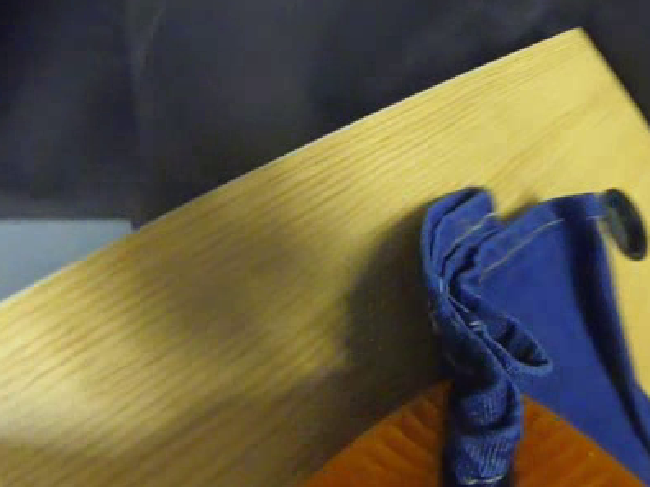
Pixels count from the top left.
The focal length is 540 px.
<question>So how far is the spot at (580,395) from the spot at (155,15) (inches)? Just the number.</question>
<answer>21.5</answer>
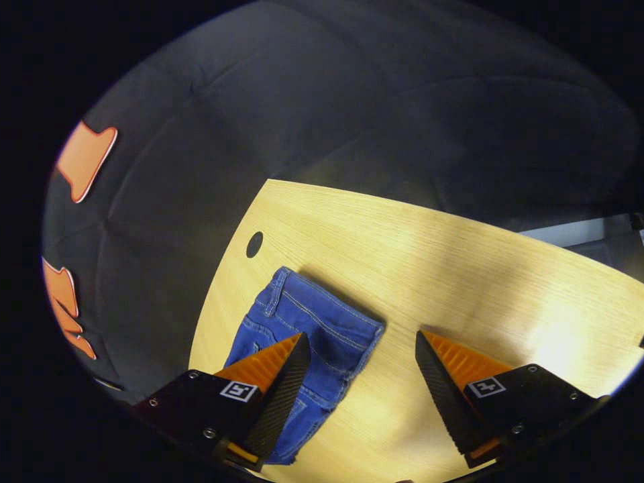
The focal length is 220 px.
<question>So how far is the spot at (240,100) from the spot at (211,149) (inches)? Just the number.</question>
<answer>5.6</answer>
